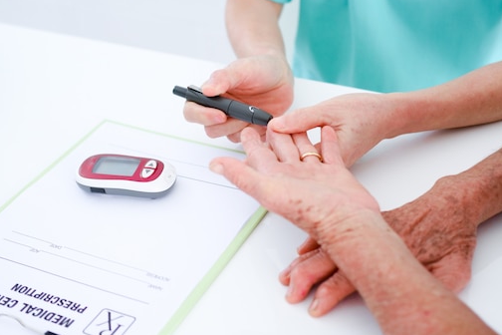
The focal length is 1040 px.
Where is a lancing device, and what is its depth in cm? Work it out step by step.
Pixel: (225, 106)
Edges: (174, 88), (269, 120)
Size in pixels = sqrt((269 - 174)^2 + (120 - 88)^2) = 100 px
Physical size ≈ 9.7 cm
Distance = focal length * physical size / size in pixels = 1040 * 9.7 / 100 = 100.9 cm
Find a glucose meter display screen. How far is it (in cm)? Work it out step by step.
Pixel: (116, 166)
Edges: (94, 167), (138, 165)
Size in pixels = sqrt((138 - 94)^2 + (167 - 165)^2) = 44 px
Physical size ≈ 4.1 cm
Distance = focal length * physical size / size in pixels = 1040 * 4.1 / 44 = 96.9 cm
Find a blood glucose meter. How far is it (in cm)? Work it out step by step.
Pixel: (125, 175)
Edges: (77, 172), (175, 178)
Size in pixels = sqrt((175 - 77)^2 + (178 - 172)^2) = 98 px
Physical size ≈ 9.0 cm
Distance = focal length * physical size / size in pixels = 1040 * 9.0 / 98 = 95.5 cm
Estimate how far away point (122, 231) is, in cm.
90.7
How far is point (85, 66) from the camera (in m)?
1.193
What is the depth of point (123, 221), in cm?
92.0
